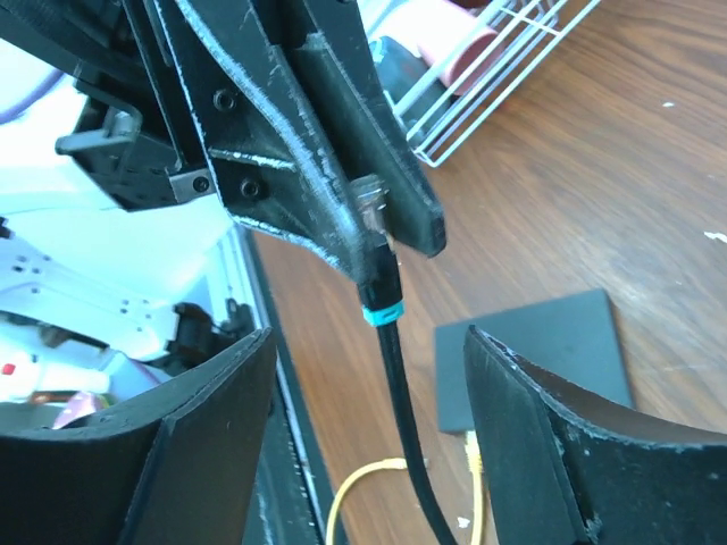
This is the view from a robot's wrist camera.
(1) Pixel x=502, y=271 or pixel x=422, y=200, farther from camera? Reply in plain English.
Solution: Of pixel x=502, y=271 and pixel x=422, y=200, the one sitting further away is pixel x=502, y=271.
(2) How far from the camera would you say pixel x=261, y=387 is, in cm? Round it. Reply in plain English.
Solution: The depth of pixel x=261, y=387 is 13 cm.
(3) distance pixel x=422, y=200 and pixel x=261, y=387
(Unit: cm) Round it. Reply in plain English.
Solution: A straight line from pixel x=422, y=200 to pixel x=261, y=387 would be 7 cm long.
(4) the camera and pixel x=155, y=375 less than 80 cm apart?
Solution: yes
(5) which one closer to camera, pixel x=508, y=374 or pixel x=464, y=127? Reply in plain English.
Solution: Of pixel x=508, y=374 and pixel x=464, y=127, the lower depth value goes to pixel x=508, y=374.
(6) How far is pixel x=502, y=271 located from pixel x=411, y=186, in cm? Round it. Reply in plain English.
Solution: Taking depth into account, pixel x=502, y=271 and pixel x=411, y=186 are 36 cm apart.
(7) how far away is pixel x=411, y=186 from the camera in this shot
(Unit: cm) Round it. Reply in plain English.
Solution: The camera sees pixel x=411, y=186 at a depth of 11 cm.
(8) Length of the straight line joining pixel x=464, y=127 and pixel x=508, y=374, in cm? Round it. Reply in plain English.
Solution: Between pixel x=464, y=127 and pixel x=508, y=374, the distance is 51 cm.
